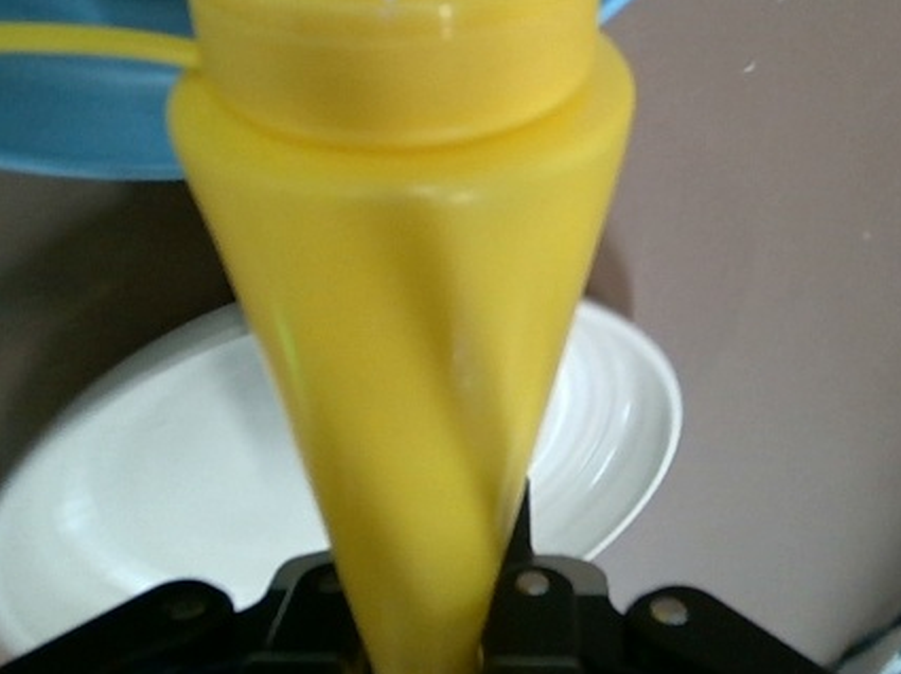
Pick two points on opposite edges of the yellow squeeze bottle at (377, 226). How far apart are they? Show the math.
Real size ≈ 5.3 cm
Edges: (232, 279), (623, 138)
Size in pixels = √((623 - 232)² + (279 - 138)²) = 416 px
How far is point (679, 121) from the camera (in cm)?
22.3
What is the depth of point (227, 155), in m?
0.086
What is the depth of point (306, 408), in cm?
9.8
